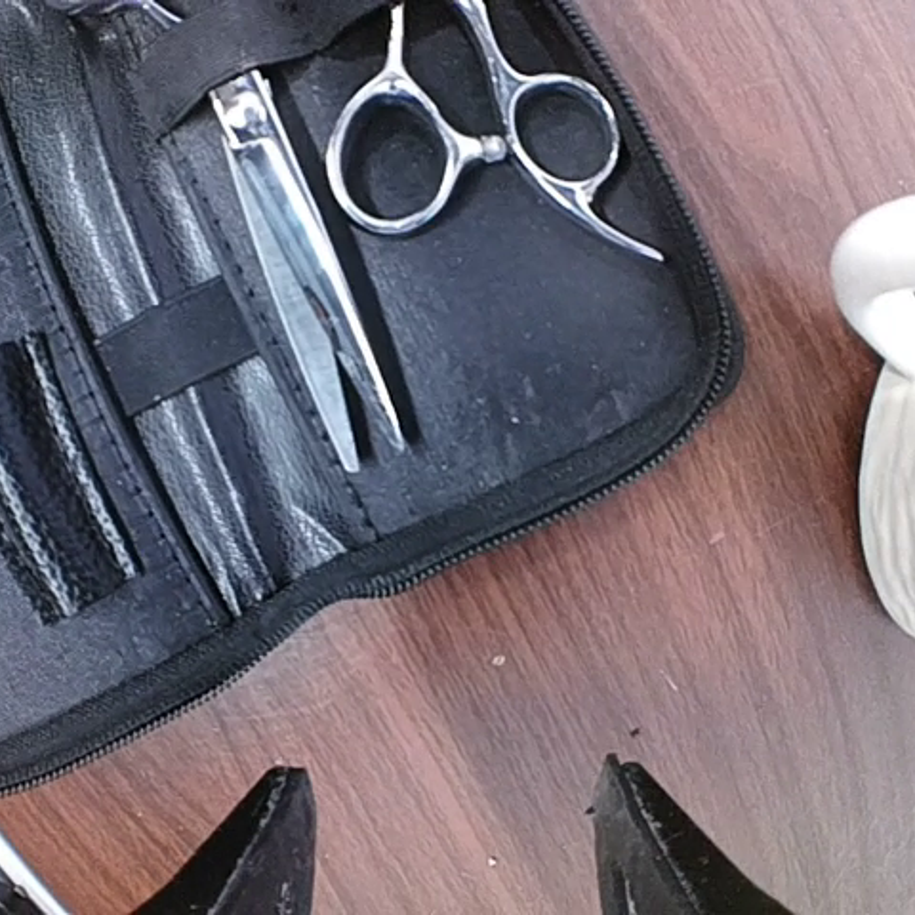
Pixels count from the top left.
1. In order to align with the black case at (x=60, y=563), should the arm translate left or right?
To reach the black case at (x=60, y=563), the hand has to go left.
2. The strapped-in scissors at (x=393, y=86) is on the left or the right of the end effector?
In the photo, the strapped-in scissors at (x=393, y=86) is found to the left of the gripper.
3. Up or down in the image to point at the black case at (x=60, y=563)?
In this camera frame, the fingers aim at the black case at (x=60, y=563) once they move up.
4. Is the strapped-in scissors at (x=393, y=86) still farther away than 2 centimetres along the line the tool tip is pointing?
yes
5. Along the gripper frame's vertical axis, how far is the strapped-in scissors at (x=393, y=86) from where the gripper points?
In the tool frame, the vertical correction needed to align with the strapped-in scissors at (x=393, y=86) is 10.6 centimetres up.
